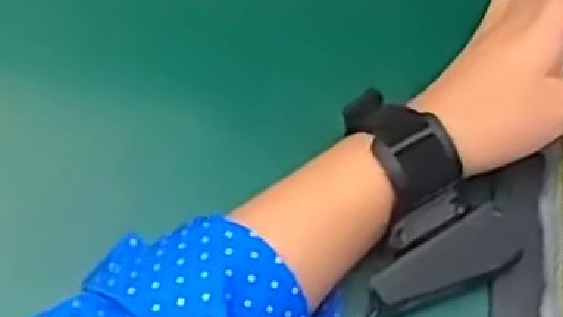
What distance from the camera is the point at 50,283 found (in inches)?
21.51

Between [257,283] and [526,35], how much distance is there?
0.173 meters

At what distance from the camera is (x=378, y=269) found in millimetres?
437

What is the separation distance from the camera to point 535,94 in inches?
17.31

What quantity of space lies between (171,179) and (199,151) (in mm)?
23

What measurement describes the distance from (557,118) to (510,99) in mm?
24

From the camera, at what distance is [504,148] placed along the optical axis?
44.2 cm

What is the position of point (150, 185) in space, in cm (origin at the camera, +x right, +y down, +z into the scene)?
(-7.6, 1.6, 57.3)

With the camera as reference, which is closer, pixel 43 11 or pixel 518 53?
pixel 518 53

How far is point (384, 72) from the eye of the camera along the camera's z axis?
22.37 inches

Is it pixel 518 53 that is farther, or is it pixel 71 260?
pixel 71 260

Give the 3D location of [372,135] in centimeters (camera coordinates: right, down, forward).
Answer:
(4.0, -1.0, 42.9)

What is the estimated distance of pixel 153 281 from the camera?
40.3cm

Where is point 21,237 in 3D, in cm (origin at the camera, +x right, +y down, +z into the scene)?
(-14.2, 4.3, 54.7)

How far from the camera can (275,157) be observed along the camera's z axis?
577 millimetres

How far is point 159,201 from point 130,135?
4.3 centimetres

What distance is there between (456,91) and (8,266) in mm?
262

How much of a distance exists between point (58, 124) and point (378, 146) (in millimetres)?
225

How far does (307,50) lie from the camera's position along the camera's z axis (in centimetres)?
57.5

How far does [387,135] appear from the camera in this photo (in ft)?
1.395

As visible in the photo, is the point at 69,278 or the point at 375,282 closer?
the point at 375,282
